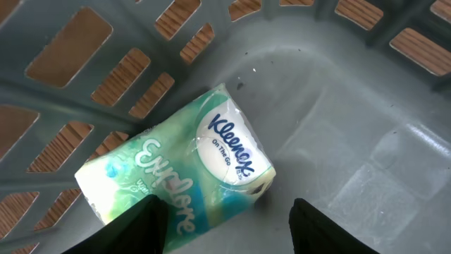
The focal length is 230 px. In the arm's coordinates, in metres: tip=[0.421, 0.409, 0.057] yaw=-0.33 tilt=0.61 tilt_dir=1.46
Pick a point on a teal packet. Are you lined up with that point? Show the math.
Teal packet: pixel (194, 161)
Where the gripper would land, going straight down: (225, 207)
Error right in the image ≈ -0.013 m
Error up in the image ≈ 0.019 m
Image right, in the arm's axes = (cos(yaw), sin(yaw)) = (cos(-0.33), sin(-0.33)) = (0.946, -0.324)
Image up, in the arm's axes = (-sin(yaw), cos(yaw)) = (0.324, 0.946)
Move = error right × image right + error up × image up = -0.013 × (0.946, -0.324) + 0.019 × (0.324, 0.946) = (-0.006, 0.022) m
New position = tip + move = (0.421, 0.409) + (-0.006, 0.022) = (0.415, 0.431) m
Length of the move = √((-0.006)² + 0.022²) = 0.023 m
Lined up (within 0.02 m)? 0.023 ≥ 0.02, so no
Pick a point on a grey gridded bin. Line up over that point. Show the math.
Grey gridded bin: pixel (345, 110)
Where the gripper would land, going straight down: (225, 207)
Error right in the image ≈ 0.060 m
Error up in the image ≈ 0.046 m
Image right, in the arm's axes = (cos(yaw), sin(yaw)) = (cos(-0.33), sin(-0.33)) = (0.946, -0.324)
Image up, in the arm's axes = (-sin(yaw), cos(yaw)) = (0.324, 0.946)
Move = error right × image right + error up × image up = 0.060 × (0.946, -0.324) + 0.046 × (0.324, 0.946) = (0.072, 0.024) m
New position = tip + move = (0.421, 0.409) + (0.072, 0.024) = (0.493, 0.433) m
Length of the move = √(0.072² + 0.024²) = 0.076 m
Lined up already (within 0.02 m)? 0.076 ≥ 0.02, so no
